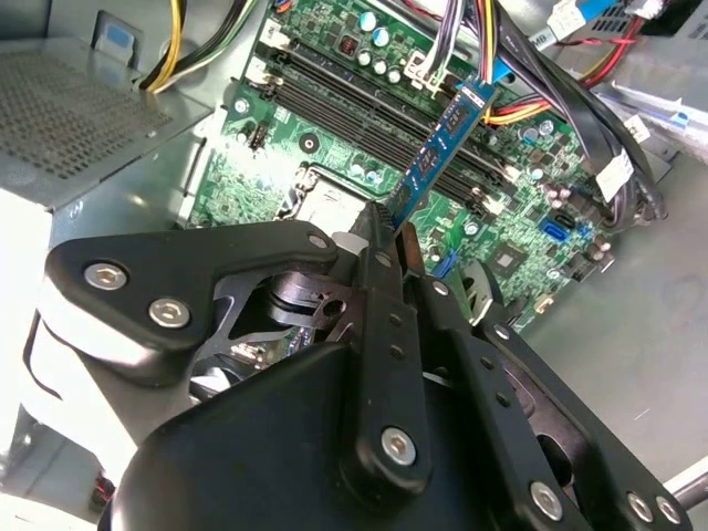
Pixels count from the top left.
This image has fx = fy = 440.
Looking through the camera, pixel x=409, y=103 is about 237 mm away.
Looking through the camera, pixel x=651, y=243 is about 250 mm away.
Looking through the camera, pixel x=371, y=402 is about 71 mm away.
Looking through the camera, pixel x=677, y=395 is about 199 mm away.
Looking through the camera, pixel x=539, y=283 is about 295 mm away.
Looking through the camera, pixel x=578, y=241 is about 278 mm away.
